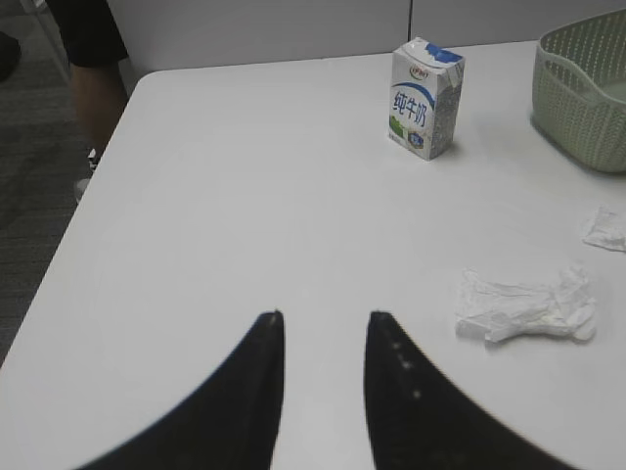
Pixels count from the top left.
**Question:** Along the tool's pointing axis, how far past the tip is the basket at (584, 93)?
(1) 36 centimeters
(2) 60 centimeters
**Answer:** (1) 36 centimeters

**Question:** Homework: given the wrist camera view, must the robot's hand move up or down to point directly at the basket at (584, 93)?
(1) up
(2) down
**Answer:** (1) up

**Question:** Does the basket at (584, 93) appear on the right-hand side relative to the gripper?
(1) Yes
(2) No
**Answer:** (1) Yes

